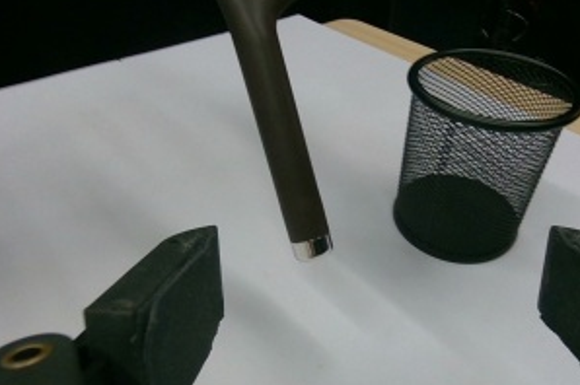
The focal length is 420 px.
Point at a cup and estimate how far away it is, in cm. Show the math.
Pixel: (497, 102)
Edge pixels: (476, 262), (500, 53)
Size in pixels = sqrt((500 - 476)^2 + (262 - 53)^2) = 210 px
Real size ≈ 12.4 cm
Depth = focal length * real size / size in pixels = 420 * 12.4 / 210 = 24.8 cm
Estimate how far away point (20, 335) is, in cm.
21.1
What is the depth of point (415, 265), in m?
0.255
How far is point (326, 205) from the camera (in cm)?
29.1
